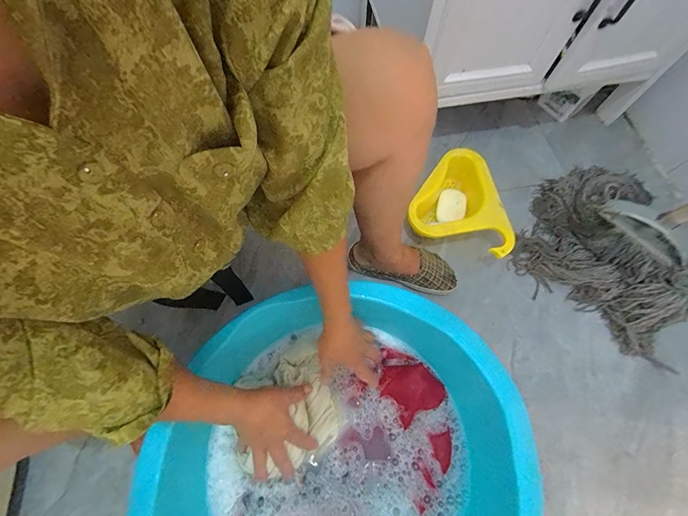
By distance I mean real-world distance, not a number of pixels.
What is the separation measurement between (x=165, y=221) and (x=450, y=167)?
25.75 inches

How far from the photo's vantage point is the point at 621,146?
868 mm

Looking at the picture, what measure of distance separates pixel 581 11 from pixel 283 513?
0.945 metres

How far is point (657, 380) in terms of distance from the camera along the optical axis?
0.625m

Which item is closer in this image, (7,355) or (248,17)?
(248,17)

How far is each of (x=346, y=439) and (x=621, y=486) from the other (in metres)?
0.490

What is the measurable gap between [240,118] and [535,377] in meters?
0.677

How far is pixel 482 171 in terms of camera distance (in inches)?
27.30

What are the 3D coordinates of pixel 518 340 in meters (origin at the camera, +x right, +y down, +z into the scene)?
(0.349, 0.165, 0.649)

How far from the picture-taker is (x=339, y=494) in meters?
0.481

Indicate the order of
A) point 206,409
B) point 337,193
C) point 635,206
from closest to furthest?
1. point 337,193
2. point 206,409
3. point 635,206

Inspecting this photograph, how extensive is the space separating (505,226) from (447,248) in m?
0.128

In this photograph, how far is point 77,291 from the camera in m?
0.229

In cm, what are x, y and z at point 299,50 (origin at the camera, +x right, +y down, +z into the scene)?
(-2.7, -12.8, 20.0)

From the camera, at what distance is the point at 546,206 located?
0.740 metres

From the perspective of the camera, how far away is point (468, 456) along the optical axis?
1.616 feet

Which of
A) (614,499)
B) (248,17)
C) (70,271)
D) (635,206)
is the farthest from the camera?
(635,206)

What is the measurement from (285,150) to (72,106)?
13.0cm

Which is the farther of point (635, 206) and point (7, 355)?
point (635, 206)

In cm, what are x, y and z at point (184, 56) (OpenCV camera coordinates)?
(-7.8, -9.8, 15.9)

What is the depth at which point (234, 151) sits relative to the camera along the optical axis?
0.200 metres

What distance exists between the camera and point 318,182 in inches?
11.55

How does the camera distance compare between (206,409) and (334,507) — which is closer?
(206,409)
